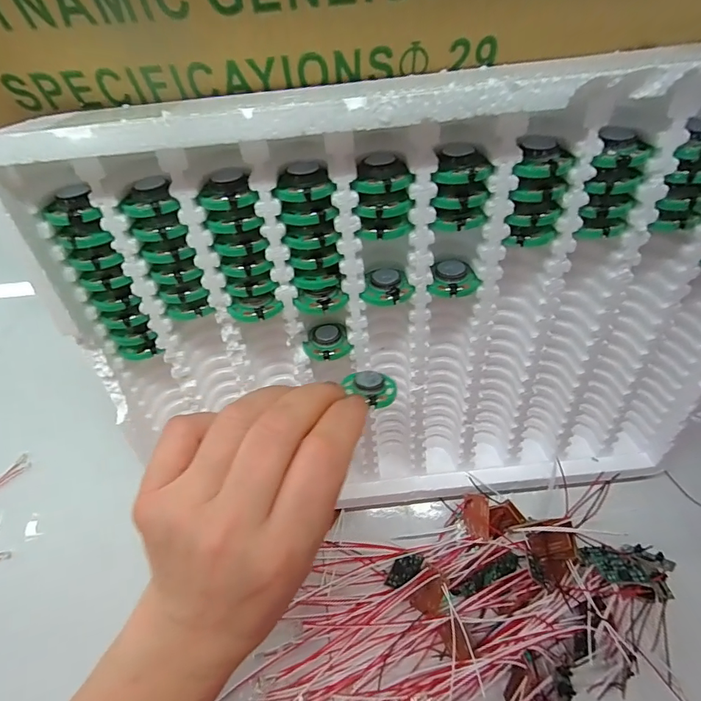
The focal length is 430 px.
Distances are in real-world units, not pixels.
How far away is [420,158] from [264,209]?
68mm

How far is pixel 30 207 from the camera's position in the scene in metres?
0.175

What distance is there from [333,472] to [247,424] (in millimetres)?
38

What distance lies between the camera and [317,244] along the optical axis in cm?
18.8

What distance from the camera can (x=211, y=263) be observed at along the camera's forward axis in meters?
0.195

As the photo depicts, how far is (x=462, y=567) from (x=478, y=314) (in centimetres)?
17.9

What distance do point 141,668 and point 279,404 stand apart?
127 millimetres

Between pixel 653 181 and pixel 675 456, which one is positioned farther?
pixel 675 456

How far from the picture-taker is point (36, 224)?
17.8 cm

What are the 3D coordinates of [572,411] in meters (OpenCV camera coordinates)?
(0.141, 0.039, 0.270)

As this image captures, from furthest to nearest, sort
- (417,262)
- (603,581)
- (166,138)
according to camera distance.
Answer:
(603,581)
(417,262)
(166,138)

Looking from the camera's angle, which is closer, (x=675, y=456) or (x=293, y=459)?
(x=293, y=459)

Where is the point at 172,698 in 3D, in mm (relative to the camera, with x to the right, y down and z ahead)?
(-75, 146, 179)

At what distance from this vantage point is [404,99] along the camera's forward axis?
146 millimetres

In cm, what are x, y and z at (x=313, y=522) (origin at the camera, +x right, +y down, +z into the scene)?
(-1.4, 6.3, 15.6)

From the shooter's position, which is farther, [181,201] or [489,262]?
[489,262]

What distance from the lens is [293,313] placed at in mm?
214

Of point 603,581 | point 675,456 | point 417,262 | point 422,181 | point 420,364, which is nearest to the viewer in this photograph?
point 422,181

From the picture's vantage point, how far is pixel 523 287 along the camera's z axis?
22.8 cm

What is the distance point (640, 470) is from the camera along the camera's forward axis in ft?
0.965

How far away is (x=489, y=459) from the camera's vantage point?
1.006ft

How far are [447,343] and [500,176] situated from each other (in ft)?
0.348

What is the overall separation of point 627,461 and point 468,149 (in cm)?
24.7
